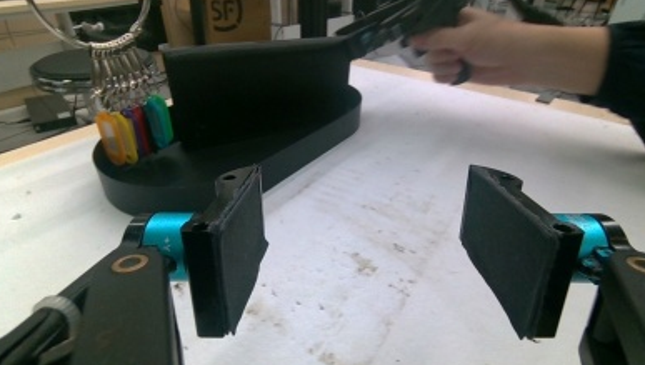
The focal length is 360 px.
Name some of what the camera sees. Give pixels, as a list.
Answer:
- tray (145, 184)

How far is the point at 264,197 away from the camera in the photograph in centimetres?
30.0

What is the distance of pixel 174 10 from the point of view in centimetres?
244.4

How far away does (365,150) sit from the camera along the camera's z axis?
37.1 centimetres

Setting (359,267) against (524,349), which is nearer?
(524,349)

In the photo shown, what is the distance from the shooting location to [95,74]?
0.915 ft

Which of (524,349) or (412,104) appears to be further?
(412,104)

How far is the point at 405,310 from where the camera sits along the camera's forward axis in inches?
8.21

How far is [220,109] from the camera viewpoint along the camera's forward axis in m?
0.357

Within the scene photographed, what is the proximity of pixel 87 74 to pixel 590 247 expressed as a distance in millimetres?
1144

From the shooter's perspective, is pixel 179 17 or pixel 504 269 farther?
pixel 179 17

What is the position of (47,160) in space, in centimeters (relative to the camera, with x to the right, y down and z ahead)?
(-25.8, -2.0, 34.4)

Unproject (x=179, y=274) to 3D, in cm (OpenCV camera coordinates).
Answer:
(-3.2, 2.1, 8.1)

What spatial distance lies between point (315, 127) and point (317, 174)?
0.095m

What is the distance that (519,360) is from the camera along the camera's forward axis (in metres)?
0.183

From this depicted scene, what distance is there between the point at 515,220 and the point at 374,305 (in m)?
0.145

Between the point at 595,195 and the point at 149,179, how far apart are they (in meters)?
0.391

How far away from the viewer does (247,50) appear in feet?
1.110
